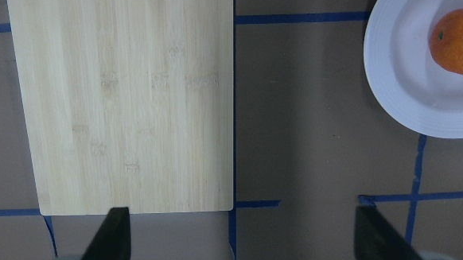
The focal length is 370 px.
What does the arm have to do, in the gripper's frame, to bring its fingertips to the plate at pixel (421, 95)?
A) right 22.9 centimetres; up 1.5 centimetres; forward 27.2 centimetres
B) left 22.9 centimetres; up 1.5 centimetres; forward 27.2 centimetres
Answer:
A) right 22.9 centimetres; up 1.5 centimetres; forward 27.2 centimetres
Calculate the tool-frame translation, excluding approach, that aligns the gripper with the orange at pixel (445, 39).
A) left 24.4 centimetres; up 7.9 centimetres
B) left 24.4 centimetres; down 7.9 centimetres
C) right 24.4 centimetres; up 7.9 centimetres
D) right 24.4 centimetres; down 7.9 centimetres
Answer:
C) right 24.4 centimetres; up 7.9 centimetres
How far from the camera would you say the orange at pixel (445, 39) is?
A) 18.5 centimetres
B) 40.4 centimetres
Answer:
B) 40.4 centimetres
